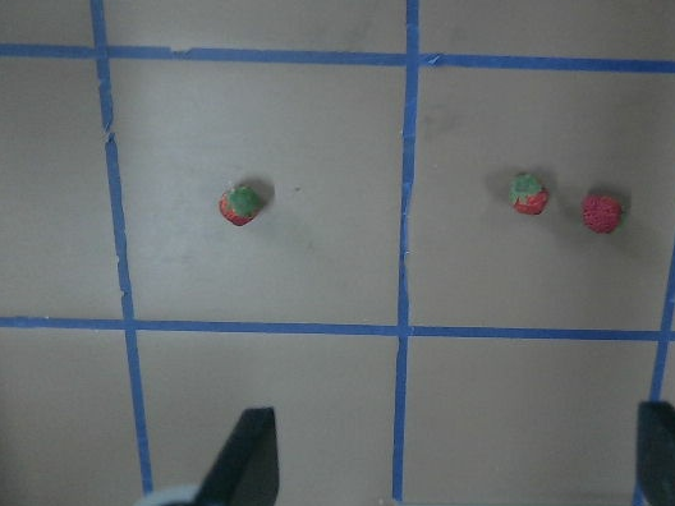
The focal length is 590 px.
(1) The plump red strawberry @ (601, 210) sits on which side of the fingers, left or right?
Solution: right
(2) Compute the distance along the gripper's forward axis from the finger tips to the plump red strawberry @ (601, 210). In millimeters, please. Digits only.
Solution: 326
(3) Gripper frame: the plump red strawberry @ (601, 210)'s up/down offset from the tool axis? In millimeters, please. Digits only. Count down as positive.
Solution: -21
